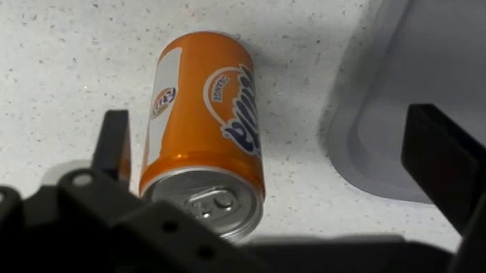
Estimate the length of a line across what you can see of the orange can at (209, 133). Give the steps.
Actual size: about 5.3 cm
Endpoints: (148, 125), (260, 140)
Size in the image = sqrt((260 - 148)^2 + (140 - 125)^2) = 113 px
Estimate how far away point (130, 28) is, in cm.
29.3
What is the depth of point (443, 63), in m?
0.288
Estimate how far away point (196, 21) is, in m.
0.287
